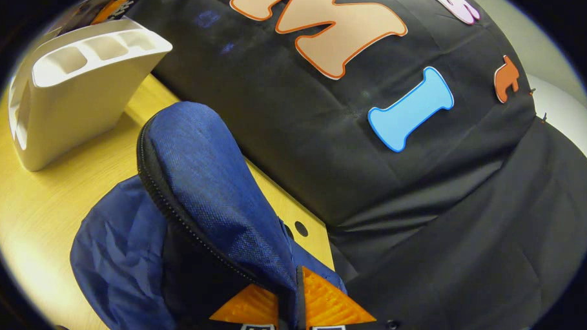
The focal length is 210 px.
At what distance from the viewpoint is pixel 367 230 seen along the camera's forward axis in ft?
2.322

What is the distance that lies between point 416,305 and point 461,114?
31.18 inches

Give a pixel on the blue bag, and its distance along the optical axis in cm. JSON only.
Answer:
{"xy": [192, 201], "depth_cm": 8.6}

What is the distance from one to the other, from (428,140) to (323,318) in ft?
2.089

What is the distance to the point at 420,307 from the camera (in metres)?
0.485

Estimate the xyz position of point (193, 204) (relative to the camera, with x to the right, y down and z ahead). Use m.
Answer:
(-0.046, 0.020, 0.086)

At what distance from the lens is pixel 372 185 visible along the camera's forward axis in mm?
613

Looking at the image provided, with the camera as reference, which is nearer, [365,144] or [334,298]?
[334,298]

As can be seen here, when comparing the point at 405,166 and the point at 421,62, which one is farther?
the point at 405,166

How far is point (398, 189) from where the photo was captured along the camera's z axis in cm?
61.8

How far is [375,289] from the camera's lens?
0.653 meters

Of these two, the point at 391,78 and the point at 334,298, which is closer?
the point at 334,298

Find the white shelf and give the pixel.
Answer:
(75, 85)

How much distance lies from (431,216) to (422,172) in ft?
0.852

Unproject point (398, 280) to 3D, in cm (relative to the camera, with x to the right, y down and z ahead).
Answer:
(41.7, 50.9, 62.6)

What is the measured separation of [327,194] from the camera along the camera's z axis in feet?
2.082

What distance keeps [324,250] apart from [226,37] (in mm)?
734

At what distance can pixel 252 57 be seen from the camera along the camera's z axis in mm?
457

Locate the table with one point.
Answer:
(37, 214)

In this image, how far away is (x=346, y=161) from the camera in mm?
581
